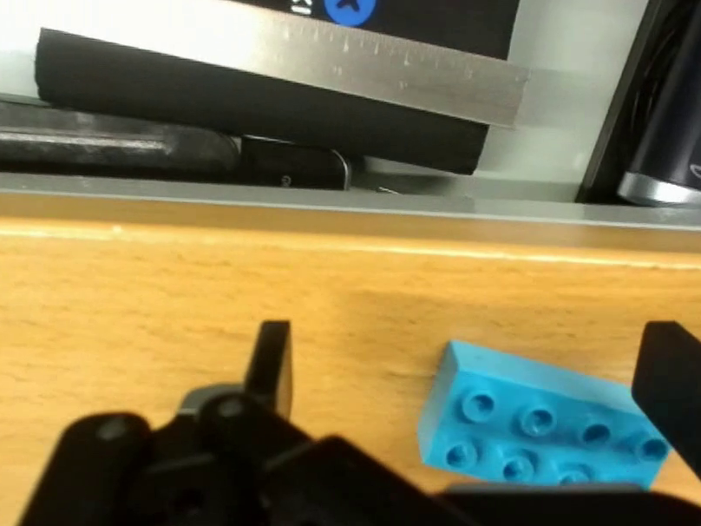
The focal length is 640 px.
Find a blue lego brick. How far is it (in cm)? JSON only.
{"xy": [527, 422], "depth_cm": 17.5}
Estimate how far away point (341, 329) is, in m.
0.185
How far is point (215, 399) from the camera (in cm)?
11.4
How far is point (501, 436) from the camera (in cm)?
17.7
